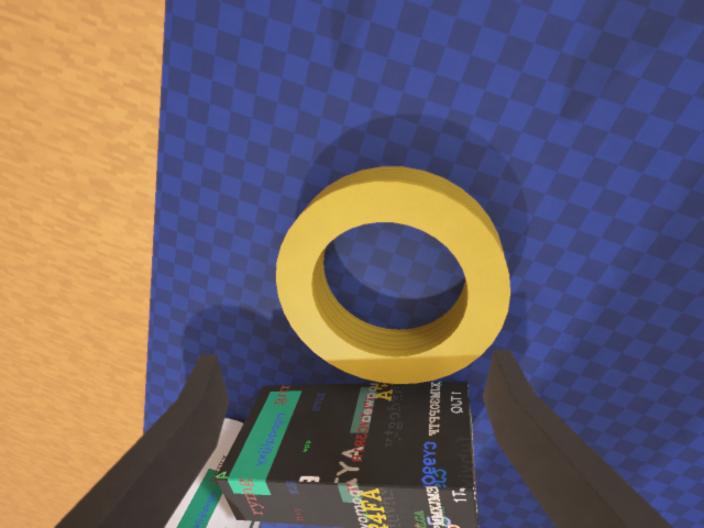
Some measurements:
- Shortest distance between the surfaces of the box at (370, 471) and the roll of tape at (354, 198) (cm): 2.0
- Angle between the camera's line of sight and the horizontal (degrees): 60
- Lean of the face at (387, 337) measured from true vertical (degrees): 0
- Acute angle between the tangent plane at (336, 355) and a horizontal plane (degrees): 0
